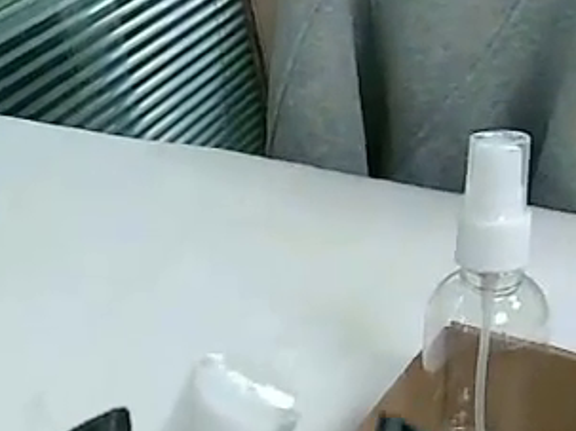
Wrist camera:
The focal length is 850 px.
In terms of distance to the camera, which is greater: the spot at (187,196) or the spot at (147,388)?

The spot at (187,196)

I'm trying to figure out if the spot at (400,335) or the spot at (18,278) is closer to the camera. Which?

The spot at (400,335)

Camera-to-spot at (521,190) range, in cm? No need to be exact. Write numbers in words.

Twenty-six centimetres

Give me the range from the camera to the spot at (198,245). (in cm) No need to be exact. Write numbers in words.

Forty-eight centimetres

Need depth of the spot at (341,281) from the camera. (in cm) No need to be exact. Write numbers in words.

Forty-five centimetres

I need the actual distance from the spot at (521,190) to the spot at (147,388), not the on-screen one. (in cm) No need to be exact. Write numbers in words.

Twenty-one centimetres

